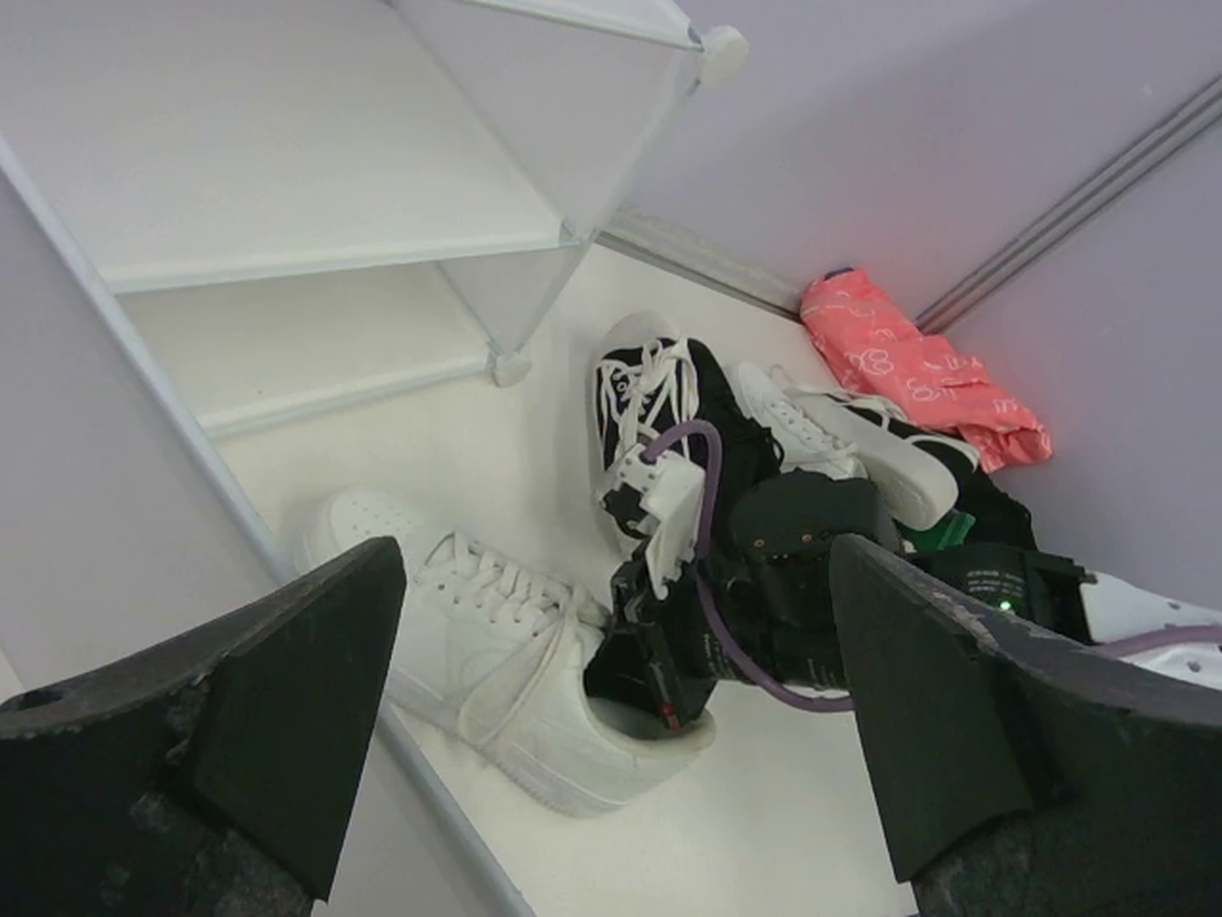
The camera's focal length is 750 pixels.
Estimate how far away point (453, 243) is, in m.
0.479
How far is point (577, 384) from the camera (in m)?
0.717
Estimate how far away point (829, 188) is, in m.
0.916
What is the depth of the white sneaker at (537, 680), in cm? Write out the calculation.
Real size: about 26.5 cm
Endpoints: (311, 526), (674, 773)
Size in pixels = sqrt((674 - 311)^2 + (773 - 526)^2) = 439 px
Distance = focal length * real size / size in pixels = 750 * 26.5 / 439 = 45.3 cm
